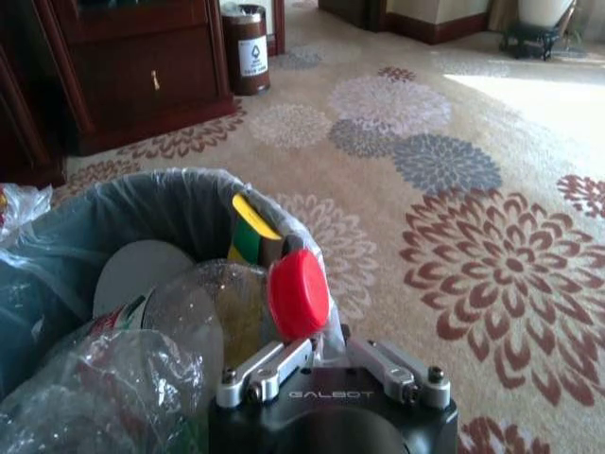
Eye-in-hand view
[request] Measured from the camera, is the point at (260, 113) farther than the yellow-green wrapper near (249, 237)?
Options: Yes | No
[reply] Yes
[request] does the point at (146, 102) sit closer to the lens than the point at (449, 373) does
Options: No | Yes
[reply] No
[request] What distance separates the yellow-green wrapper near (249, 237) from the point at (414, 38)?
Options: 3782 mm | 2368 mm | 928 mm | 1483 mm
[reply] 2368 mm
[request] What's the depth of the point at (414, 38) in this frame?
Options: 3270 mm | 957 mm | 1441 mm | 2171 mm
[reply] 2171 mm
